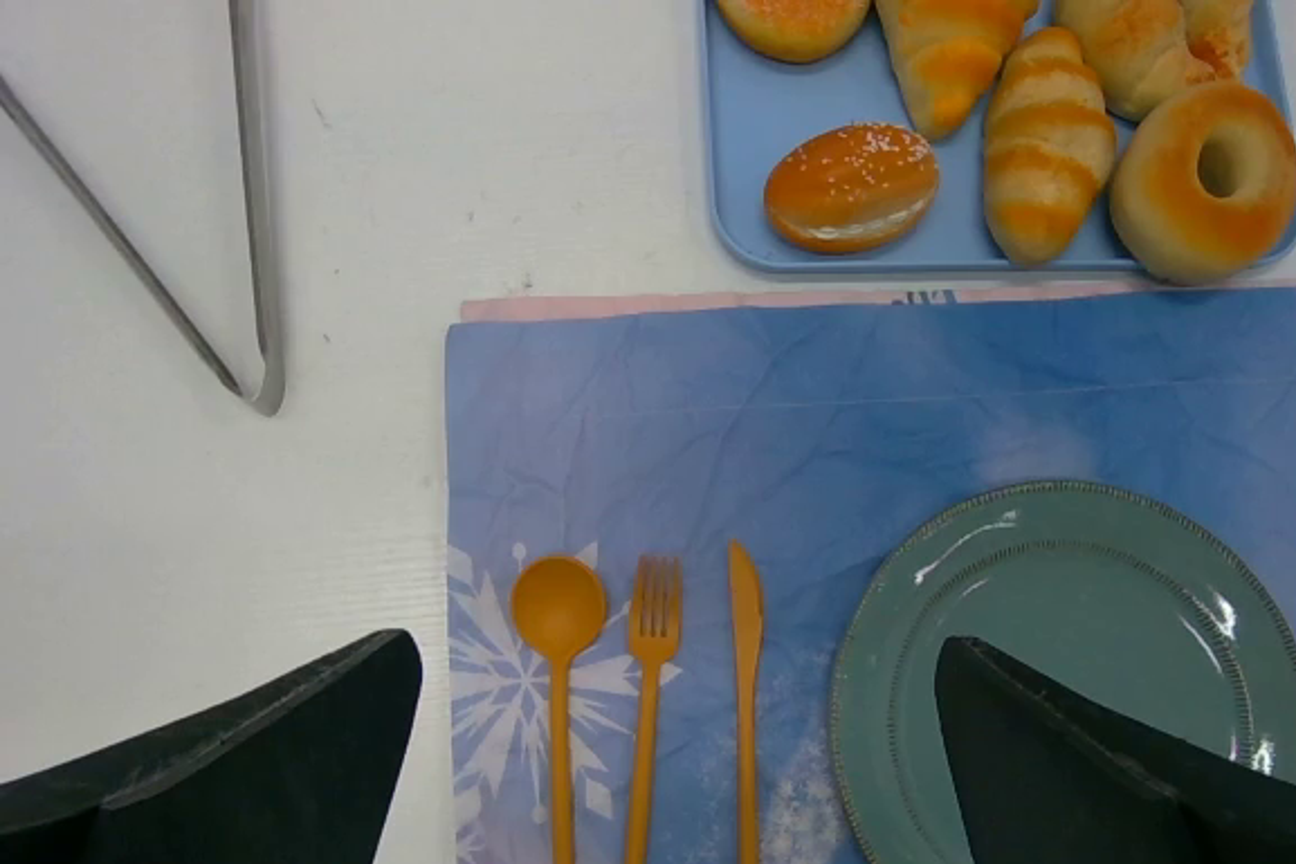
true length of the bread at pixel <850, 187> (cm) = 8
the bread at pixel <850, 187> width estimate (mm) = 54
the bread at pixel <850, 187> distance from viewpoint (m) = 0.39
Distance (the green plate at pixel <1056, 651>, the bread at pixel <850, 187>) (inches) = 9
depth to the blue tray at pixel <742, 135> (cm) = 43
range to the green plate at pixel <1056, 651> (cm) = 40
